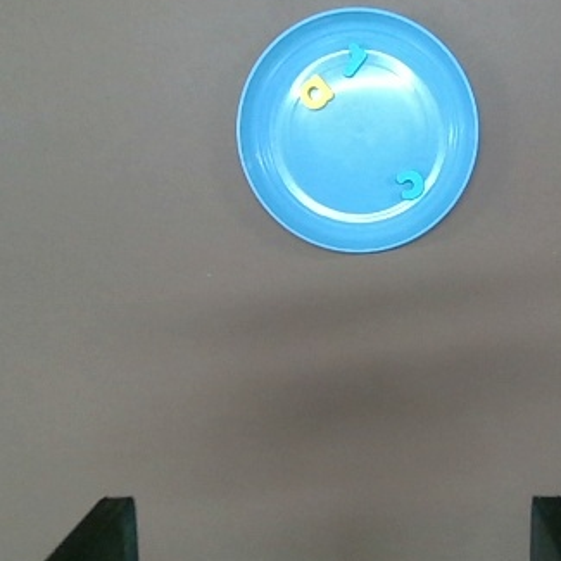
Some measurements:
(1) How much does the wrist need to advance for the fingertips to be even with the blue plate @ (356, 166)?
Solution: about 42 centimeters
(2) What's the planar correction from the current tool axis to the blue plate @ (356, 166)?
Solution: left by 1 centimeter, then up by 10 centimeters
